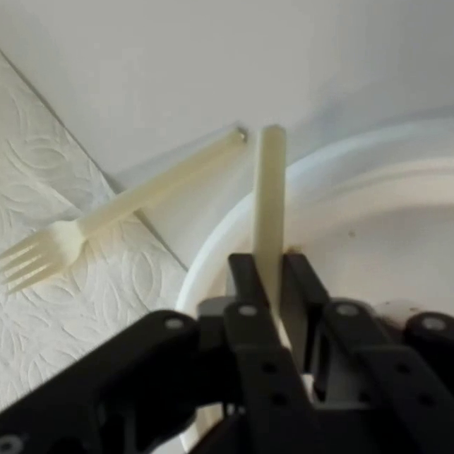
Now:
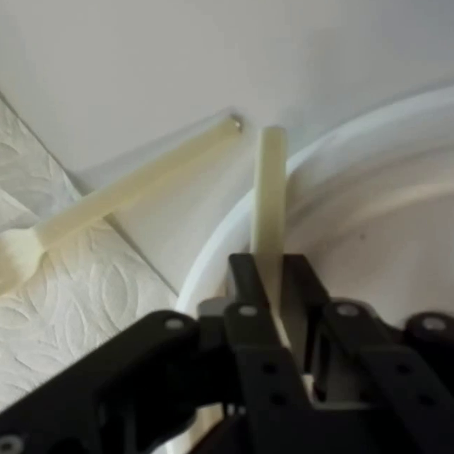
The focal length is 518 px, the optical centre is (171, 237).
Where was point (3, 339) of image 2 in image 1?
[53, 313]
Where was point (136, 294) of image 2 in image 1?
[160, 277]
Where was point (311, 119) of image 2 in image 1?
[303, 132]
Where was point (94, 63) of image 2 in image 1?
[126, 84]
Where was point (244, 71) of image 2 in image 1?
[248, 91]
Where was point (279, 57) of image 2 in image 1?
[277, 80]
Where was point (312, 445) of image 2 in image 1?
on the gripper
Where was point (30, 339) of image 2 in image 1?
[74, 313]
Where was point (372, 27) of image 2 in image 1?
[354, 55]
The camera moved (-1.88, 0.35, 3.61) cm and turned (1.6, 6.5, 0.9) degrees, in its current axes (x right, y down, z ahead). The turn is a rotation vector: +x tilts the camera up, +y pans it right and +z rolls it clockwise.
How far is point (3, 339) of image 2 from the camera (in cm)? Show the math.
Match in image 1: (53, 313)
Lens distortion: small
Without the rotation = (53, 313) rotated by (-1.6, -6.5, -0.9) degrees = (-10, 333)
Parallax in x = -10 − 3 = -13 px
Pixels from centre = -10 − 171 = -181 px
Depth = (focal length × move right − pixels from centre × move ahead) ÷ parallax = (518 × (-1.88) − (-181) × 3.61) ÷ (-13) = (-973.84 − (-653.41)) ÷ (-13) = -320.43 ÷ (-13) = 24.6 cm
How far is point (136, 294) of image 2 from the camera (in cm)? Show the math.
Match in image 1: (160, 277)
Lens distortion: small
Without the rotation = (160, 277) rotated by (-1.6, -6.5, -0.9) degrees = (101, 293)
Parallax in x = 101 − 136 = -35 px
Pixels from centre = 101 − 171 = -70 px
Depth = (focal length × move right − pixels from centre × move ahead) ÷ parallax = (518 × (-1.88) − (-70) × 3.61) ÷ (-35) = (-973.84 − (-252.7)) ÷ (-35) = -721.14 ÷ (-35) = 20.6 cm
